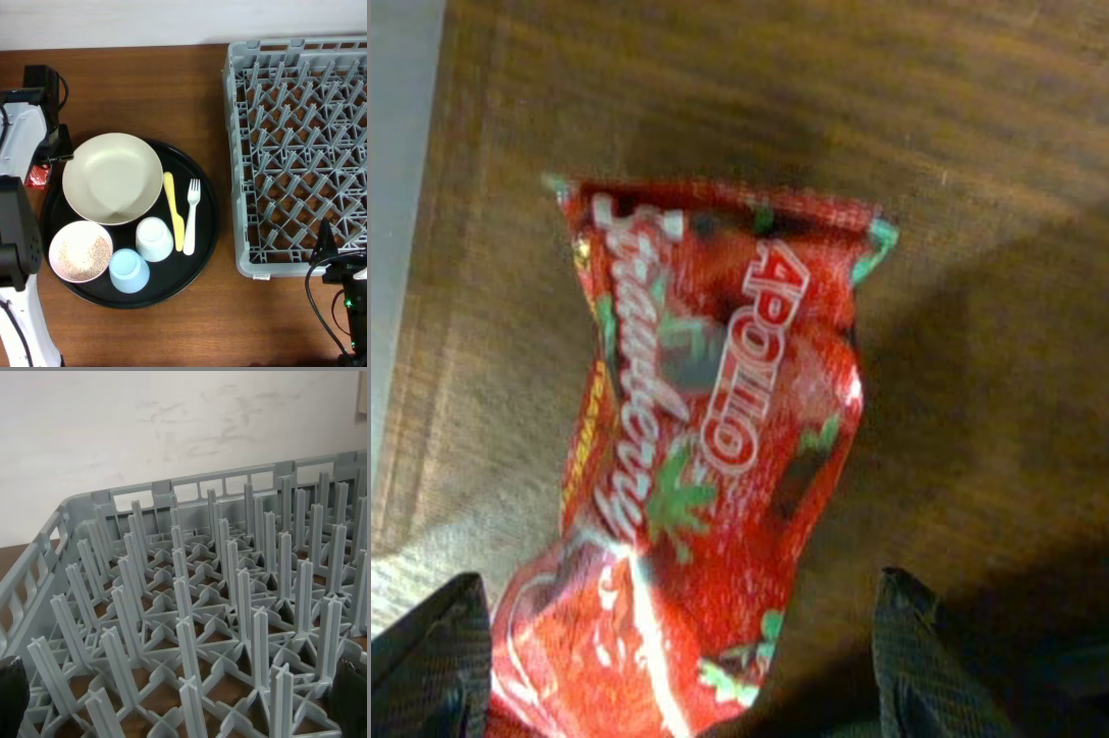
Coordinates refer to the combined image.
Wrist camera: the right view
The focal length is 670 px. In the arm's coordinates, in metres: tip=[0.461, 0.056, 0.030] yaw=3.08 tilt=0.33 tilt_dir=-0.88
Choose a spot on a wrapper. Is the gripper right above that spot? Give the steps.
Wrapper: at (705, 452)
Spot straight below the gripper: (680, 606)
Offset right in the image ≈ 0.004 m
Offset up in the image ≈ 0.023 m
Image right, in the arm's axes = (cos(yaw), sin(yaw)) = (cos(3.08), sin(3.08)) = (-0.998, 0.062)
Image up, in the arm's axes = (-sin(yaw), cos(yaw)) = (-0.062, -0.998)
Move = offset right × image right + offset up × image up = 0.004 × (-0.998, 0.062) + 0.023 × (-0.062, -0.998) = (-0.005, -0.023) m
Target = tip + move = (0.461, 0.056) + (-0.005, -0.023) = (0.456, 0.033) m
Length of the move = √((-0.005)² + (-0.023)²) = 0.024 m
Lined up (within 0.02 m)? 0.024 ≥ 0.02, so no
